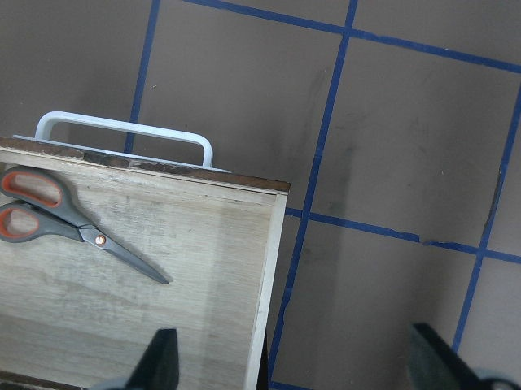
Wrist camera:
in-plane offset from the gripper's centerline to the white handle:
21.0 centimeters to the left / 11.0 centimeters up
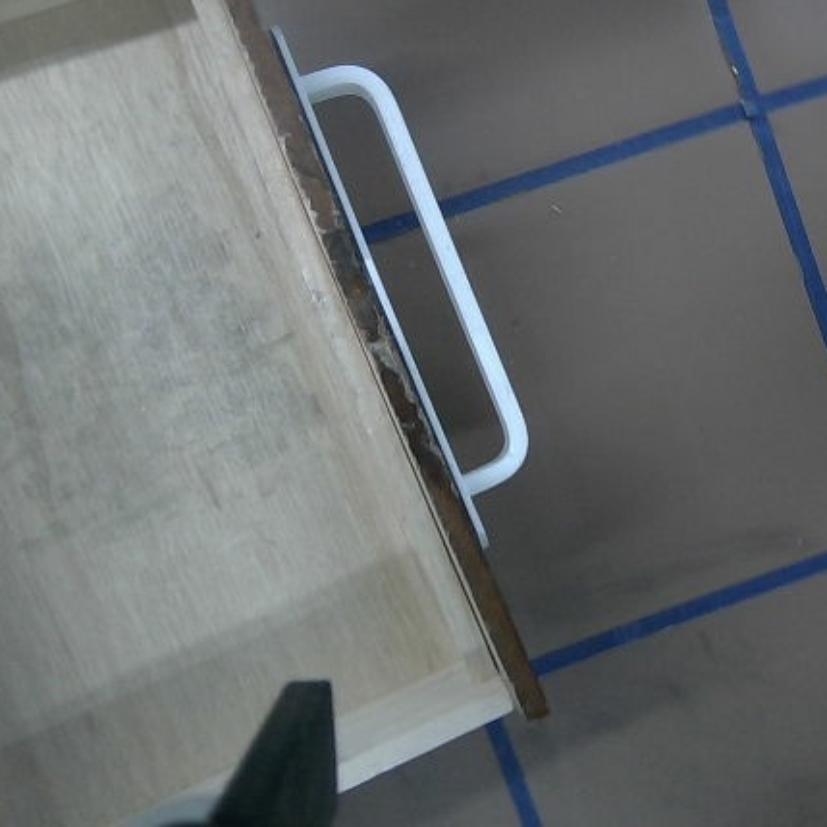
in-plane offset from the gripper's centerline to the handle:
8.1 centimeters to the left / 14.4 centimeters up
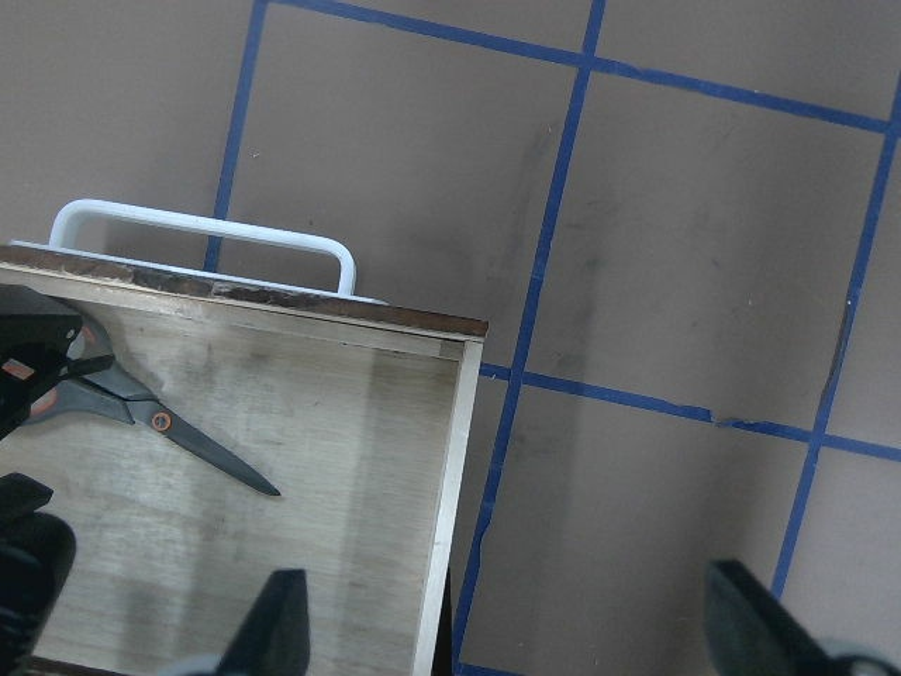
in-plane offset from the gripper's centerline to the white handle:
21.8 centimeters to the left / 10.7 centimeters up
